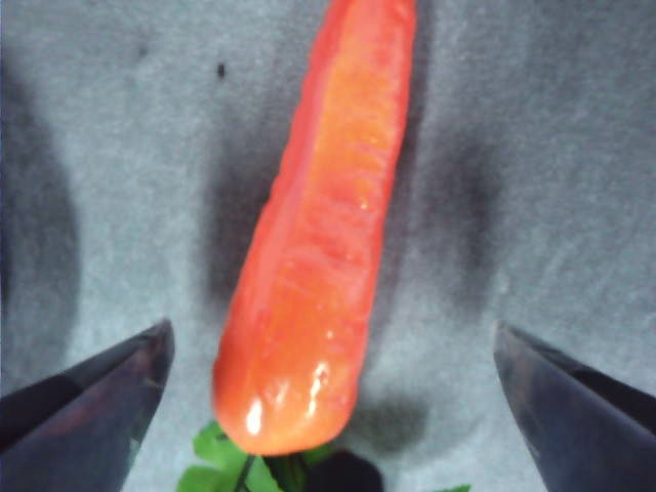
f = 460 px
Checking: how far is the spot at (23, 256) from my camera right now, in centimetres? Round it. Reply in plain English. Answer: Estimated at 15 cm.
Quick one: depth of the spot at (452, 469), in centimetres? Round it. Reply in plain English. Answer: Around 15 cm.
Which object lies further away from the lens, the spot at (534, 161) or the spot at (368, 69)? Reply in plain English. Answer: It would be the spot at (534, 161).
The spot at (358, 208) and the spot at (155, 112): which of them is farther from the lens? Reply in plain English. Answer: I'd go with the spot at (155, 112).
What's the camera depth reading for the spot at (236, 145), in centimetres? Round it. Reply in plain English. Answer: Roughly 14 cm from the viewpoint.
